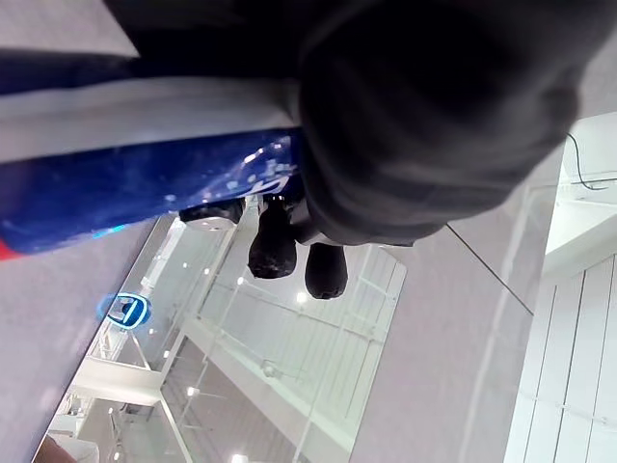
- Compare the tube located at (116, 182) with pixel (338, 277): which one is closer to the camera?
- The tube located at (116, 182)
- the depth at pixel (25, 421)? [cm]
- Approx. 32.6 cm
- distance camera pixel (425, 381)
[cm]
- Approx. 89.7 cm
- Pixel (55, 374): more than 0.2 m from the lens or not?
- Yes
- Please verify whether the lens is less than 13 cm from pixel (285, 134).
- Yes
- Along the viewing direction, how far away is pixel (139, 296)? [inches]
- Approx. 15.4 in
